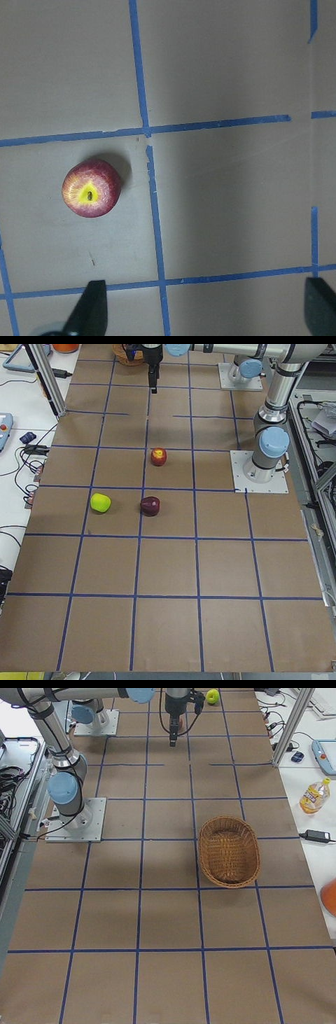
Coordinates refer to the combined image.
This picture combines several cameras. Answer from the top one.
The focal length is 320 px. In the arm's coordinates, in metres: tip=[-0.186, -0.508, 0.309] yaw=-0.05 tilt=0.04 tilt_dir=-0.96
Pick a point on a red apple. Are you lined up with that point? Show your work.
Red apple: pixel (91, 187)
Going straight down, the gripper lands at: (182, 176)
Error right in the picture ≈ -0.118 m
Error up in the picture ≈ -0.001 m
Picture right, in the arm's axes = (cos(yaw), sin(yaw)) = (cos(-0.05), sin(-0.05)) = (0.999, -0.050)
Picture up, in the arm's axes = (-sin(yaw), cos(yaw)) = (0.050, 0.999)
Move = error right × picture right + error up × picture up = -0.118 × (0.999, -0.050) + (-0.001) × (0.050, 0.999) = (-0.118, 0.005) m
New position = tip + move = (-0.186, -0.508) + (-0.118, 0.005) = (-0.304, -0.503) m
Length of the move = √((-0.118)² + 0.005²) = 0.118 m
Lined up (within 0.02 m)? 0.118 ≥ 0.02, so no
